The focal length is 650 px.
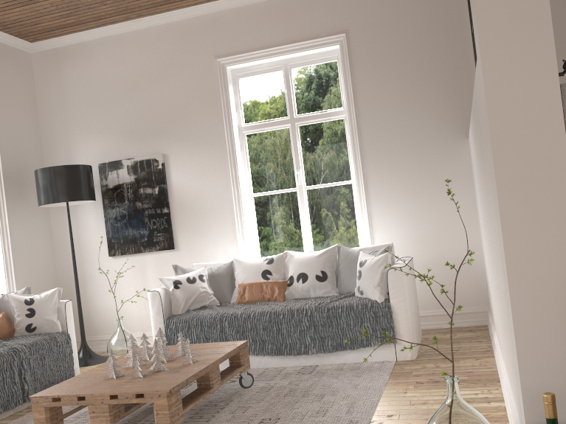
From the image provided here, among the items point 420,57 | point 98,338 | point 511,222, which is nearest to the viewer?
point 511,222

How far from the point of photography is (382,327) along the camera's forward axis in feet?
14.6

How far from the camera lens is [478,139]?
3241 millimetres

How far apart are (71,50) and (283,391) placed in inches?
164

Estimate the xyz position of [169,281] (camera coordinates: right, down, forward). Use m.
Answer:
(-0.88, 0.54, 5.06)

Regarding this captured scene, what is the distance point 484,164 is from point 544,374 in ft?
3.47

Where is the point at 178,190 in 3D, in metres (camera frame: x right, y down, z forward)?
(-0.98, -0.20, 6.11)

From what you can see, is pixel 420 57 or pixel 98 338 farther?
pixel 98 338

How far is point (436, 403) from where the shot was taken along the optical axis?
11.1 feet

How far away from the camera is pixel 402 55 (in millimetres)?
5563

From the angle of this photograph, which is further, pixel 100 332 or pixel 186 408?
pixel 100 332

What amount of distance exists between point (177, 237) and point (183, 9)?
6.88ft

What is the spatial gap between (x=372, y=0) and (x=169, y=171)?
237 centimetres

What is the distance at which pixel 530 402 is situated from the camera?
217 cm

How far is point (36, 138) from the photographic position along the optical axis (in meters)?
6.42

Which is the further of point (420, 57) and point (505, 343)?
point (420, 57)

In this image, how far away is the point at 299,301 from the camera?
4.83 meters

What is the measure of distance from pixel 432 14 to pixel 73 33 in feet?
11.0

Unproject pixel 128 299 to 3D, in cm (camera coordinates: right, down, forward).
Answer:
(-149, 85, 626)

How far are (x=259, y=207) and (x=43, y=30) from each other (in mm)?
2618

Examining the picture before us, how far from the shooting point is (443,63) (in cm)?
547

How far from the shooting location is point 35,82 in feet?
21.3

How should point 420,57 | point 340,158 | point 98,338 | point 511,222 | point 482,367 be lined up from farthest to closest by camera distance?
point 98,338, point 340,158, point 420,57, point 482,367, point 511,222
